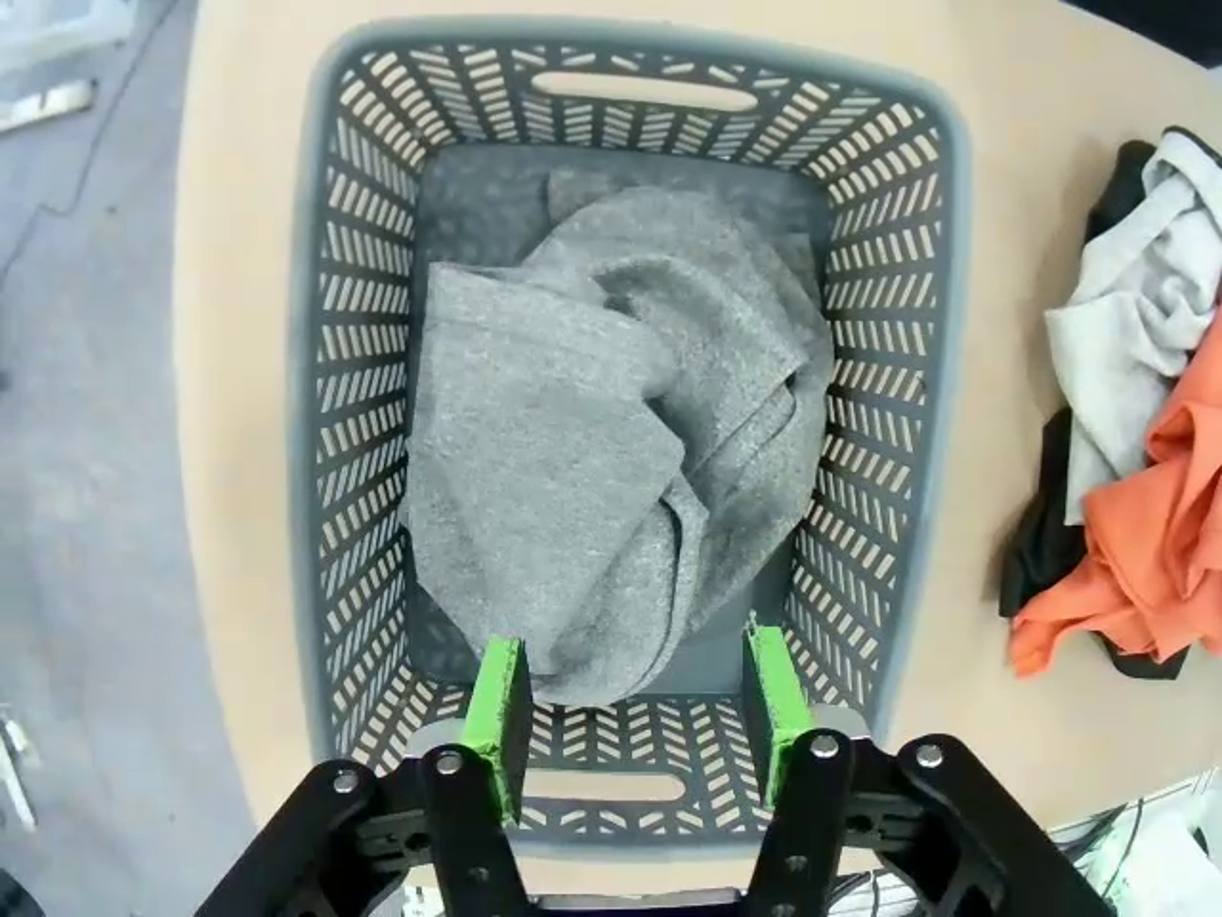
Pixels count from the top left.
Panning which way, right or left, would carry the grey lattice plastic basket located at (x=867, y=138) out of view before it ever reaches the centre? left
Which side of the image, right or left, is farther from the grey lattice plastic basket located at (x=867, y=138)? left
